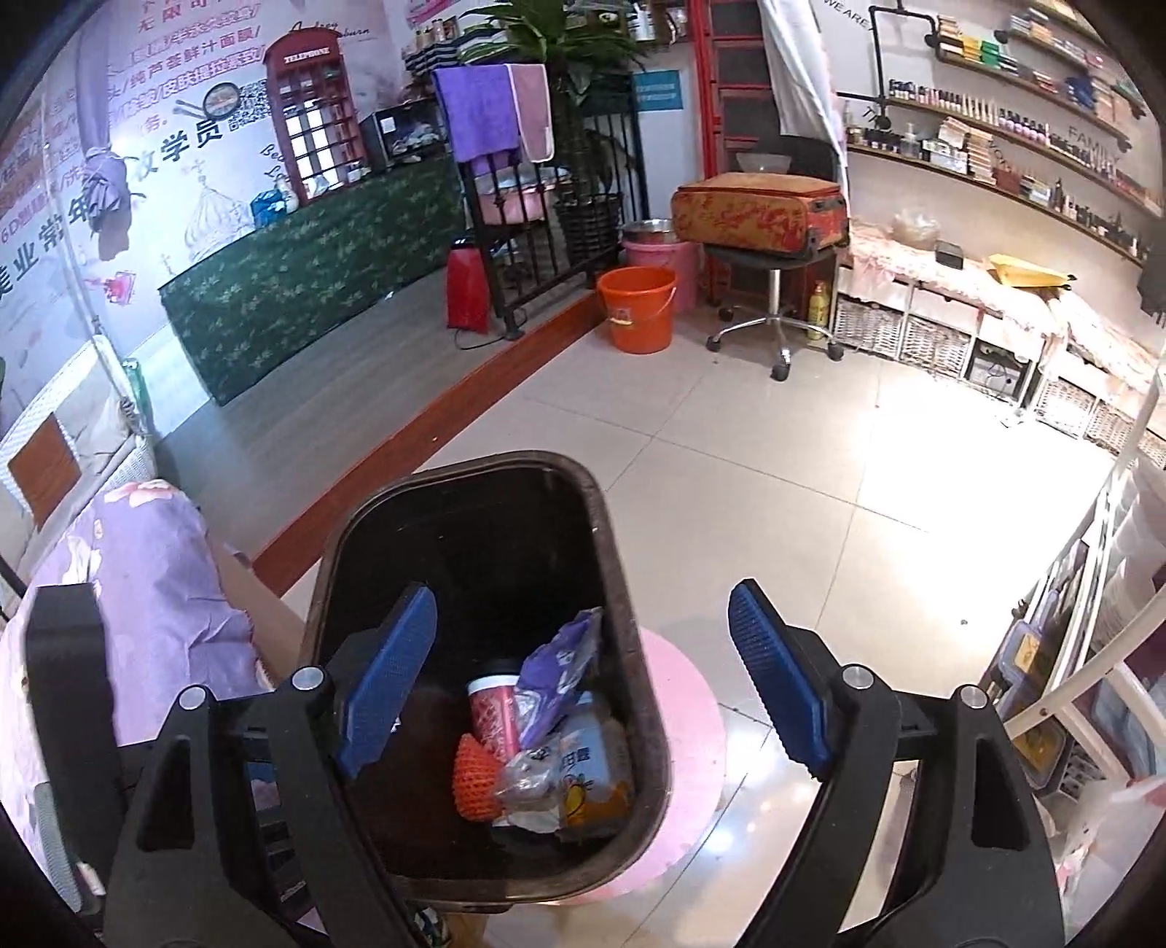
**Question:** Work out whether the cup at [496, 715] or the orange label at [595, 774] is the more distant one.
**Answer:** The cup.

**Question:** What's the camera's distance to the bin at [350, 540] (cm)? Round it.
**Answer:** 31 cm.

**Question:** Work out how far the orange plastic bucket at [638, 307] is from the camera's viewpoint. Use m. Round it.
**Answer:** 1.48 m.

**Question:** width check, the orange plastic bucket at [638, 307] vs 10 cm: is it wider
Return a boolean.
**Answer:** True

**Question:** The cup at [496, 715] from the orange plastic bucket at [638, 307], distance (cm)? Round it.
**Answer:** 138 cm.

